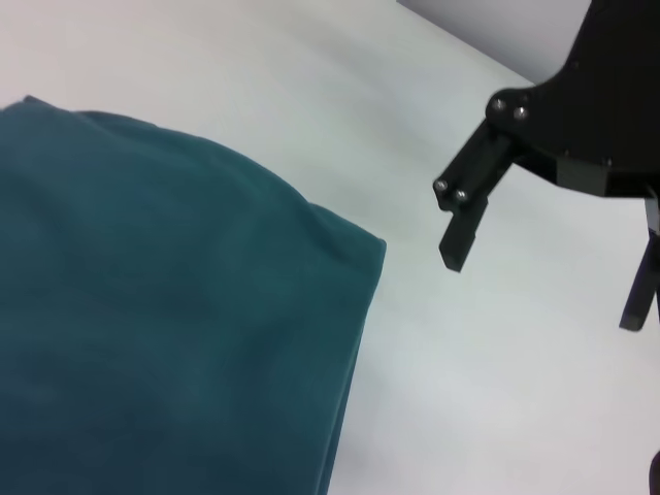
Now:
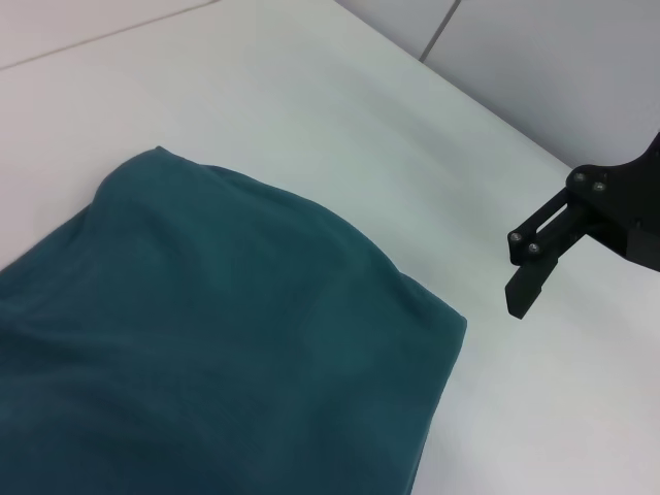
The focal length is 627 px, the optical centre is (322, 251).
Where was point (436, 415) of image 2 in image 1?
[365, 343]
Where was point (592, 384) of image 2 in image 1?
[521, 285]
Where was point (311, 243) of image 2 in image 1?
[208, 187]
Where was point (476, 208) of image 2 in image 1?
[395, 119]
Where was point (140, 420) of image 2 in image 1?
[27, 412]
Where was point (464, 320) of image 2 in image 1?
[383, 243]
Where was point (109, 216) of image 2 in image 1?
out of view
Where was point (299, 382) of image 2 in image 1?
[206, 340]
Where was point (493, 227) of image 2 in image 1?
[414, 137]
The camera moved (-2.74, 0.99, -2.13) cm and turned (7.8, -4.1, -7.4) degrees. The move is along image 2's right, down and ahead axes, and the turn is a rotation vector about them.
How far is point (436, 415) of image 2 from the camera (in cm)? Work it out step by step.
In image 1: (365, 343)
Lens distortion: small
Corrected for the turn = (365, 343) rotated by (-7.8, 4.1, 7.4) degrees = (394, 441)
Shift in x = 394 - 436 = -42 px
Pixels from centre = 394 - 322 = 72 px
Depth = (focal length * move right - pixels from centre * move ahead) / shift = (627 * (-2.74) - 72 * (-2.13)) / (-42) = (-1717.98 - (-153.36)) / (-42) = -1564.62 / (-42) = 37.3 cm
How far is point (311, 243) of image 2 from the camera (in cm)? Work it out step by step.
In image 1: (208, 187)
Lens distortion: small
Corrected for the turn = (208, 187) rotated by (-7.8, 4.1, 7.4) degrees = (258, 262)
Shift in x = 258 - 311 = -53 px
Pixels from centre = 258 - 322 = -64 px
Depth = (focal length * move right - pixels from centre * move ahead) / shift = (627 * (-2.74) - (-64) * (-2.13)) / (-53) = (-1717.98 - 136.32) / (-53) = -1854.3 / (-53) = 35.0 cm
